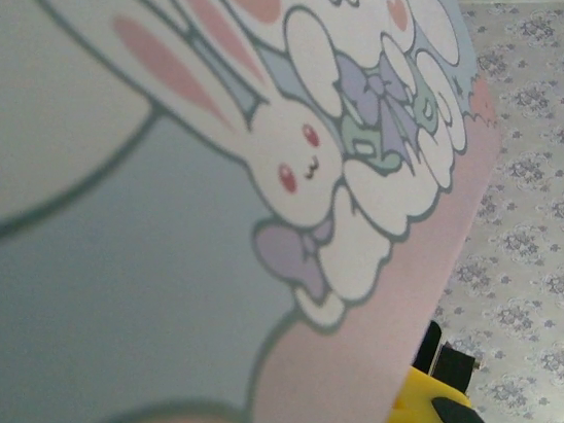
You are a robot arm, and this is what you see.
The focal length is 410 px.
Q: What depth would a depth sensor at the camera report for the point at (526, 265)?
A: 628mm
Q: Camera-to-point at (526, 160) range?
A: 637mm
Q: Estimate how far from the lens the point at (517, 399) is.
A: 620mm
